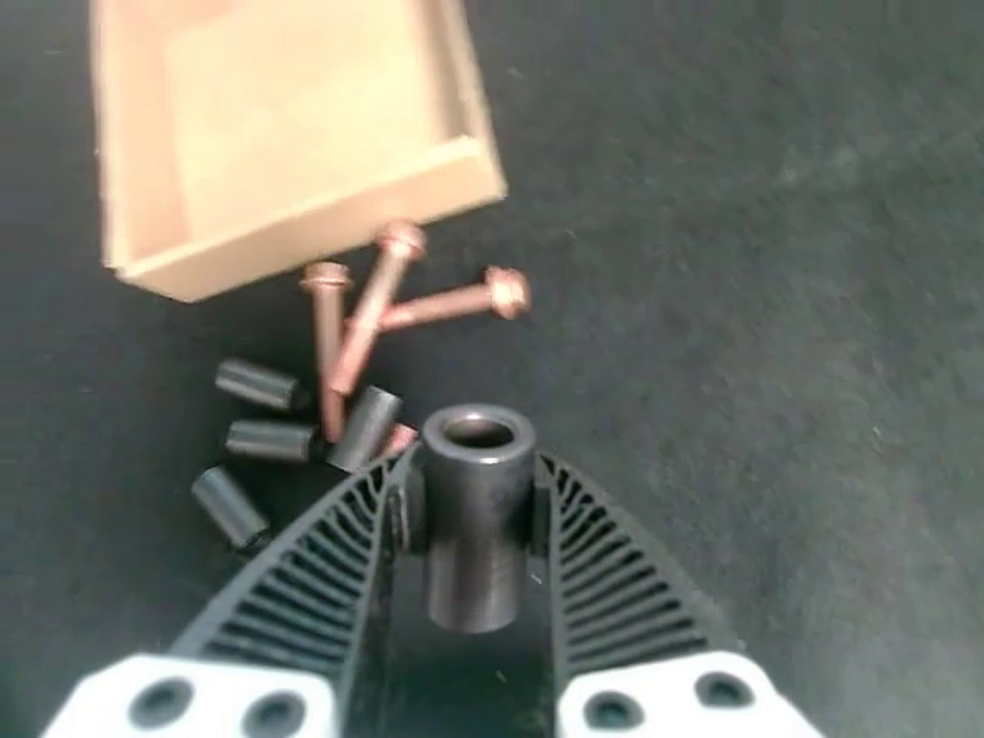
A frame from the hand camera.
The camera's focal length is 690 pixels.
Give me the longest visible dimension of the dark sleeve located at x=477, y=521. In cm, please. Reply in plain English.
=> Physically, the dark sleeve located at x=477, y=521 is about 4.4 centimeters in length.
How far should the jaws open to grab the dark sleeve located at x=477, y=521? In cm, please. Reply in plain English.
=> A grasp on the dark sleeve located at x=477, y=521 requires a jaw opening of about 1.9 centimeters.
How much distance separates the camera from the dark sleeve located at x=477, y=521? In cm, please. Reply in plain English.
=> The camera is separated from the dark sleeve located at x=477, y=521 by 12.5 centimeters.
